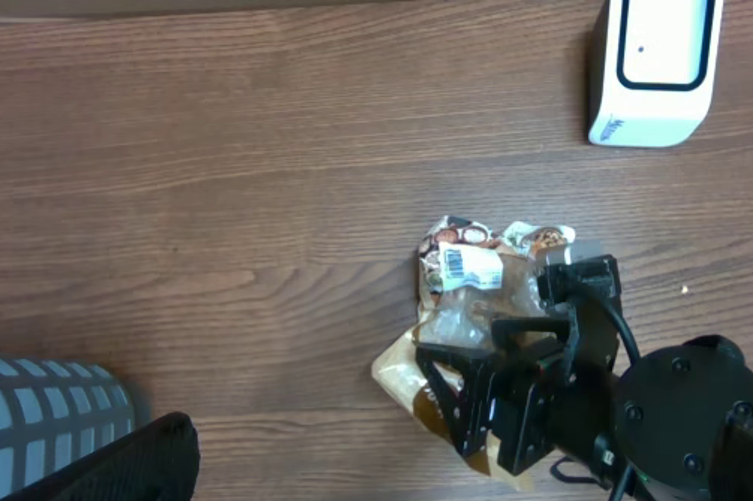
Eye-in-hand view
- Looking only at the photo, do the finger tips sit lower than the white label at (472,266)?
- yes
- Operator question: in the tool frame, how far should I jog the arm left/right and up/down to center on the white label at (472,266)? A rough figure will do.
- 1 inch to the right, 4 inches down
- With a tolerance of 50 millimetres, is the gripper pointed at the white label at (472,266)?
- no
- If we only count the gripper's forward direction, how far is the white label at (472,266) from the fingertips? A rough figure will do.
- roughly 11 inches
